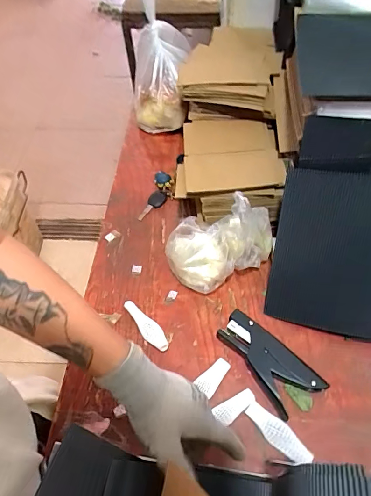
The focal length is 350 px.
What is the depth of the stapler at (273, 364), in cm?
47.0
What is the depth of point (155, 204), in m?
0.626
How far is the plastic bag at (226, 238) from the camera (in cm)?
50.9
